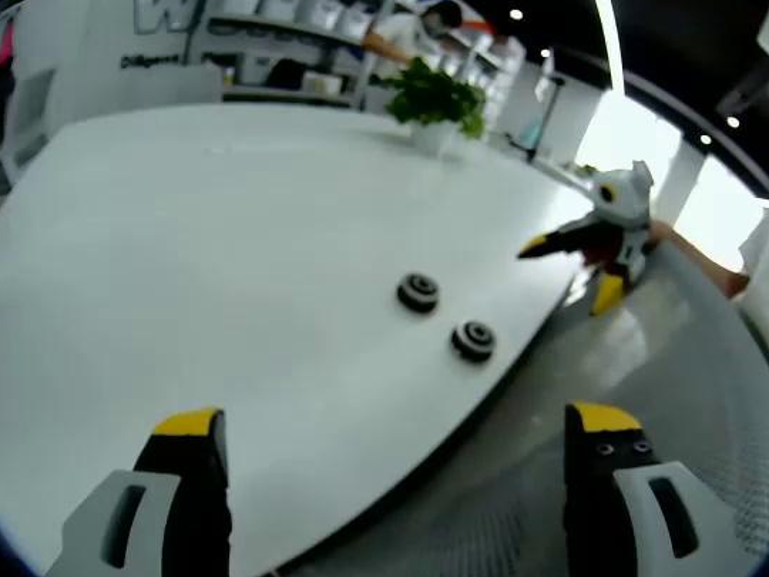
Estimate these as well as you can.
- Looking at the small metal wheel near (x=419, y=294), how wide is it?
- Approx. 3.9 centimeters
